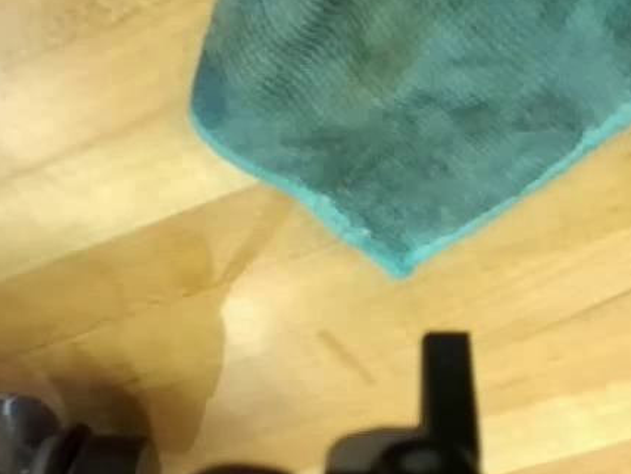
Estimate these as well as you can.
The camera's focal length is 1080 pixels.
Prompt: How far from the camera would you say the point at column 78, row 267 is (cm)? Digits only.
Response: 31.1

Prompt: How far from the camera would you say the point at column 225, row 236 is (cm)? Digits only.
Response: 29.8

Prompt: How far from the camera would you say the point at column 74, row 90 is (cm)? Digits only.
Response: 27.7

